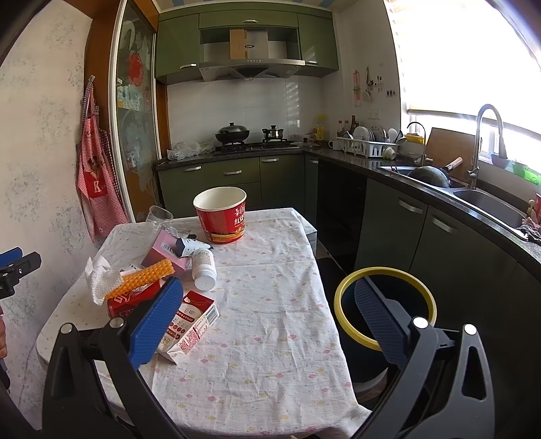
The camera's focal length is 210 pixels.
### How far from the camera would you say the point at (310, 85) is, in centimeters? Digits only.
193.2

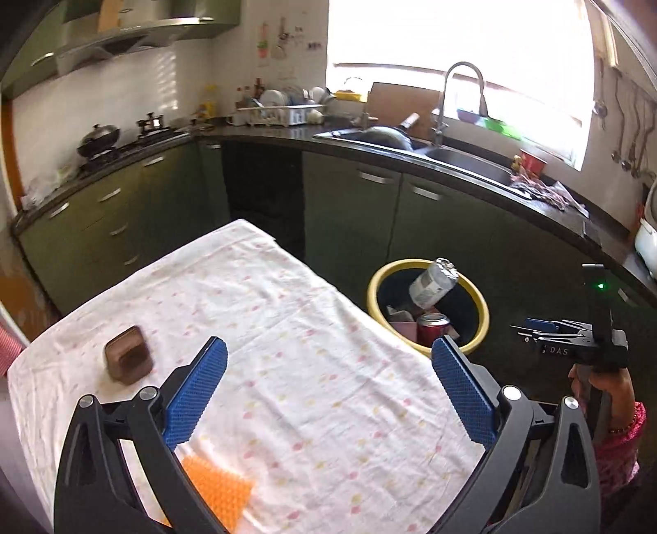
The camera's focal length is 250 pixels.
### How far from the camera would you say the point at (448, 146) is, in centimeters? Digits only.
96.8

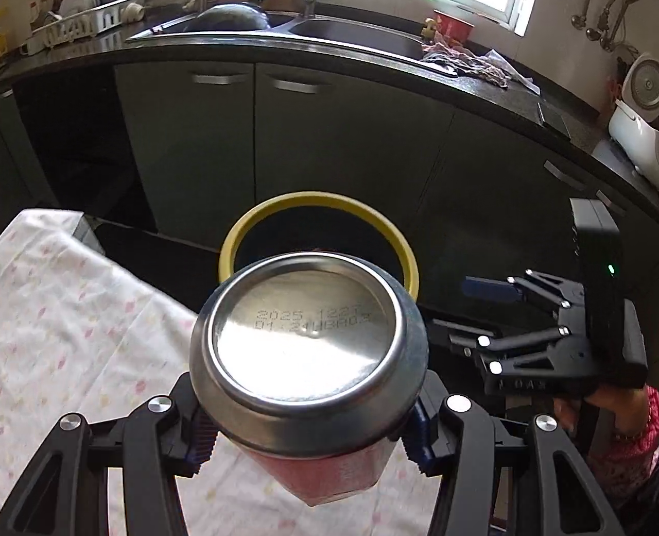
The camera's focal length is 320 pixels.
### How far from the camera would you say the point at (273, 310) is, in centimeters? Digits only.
8.5

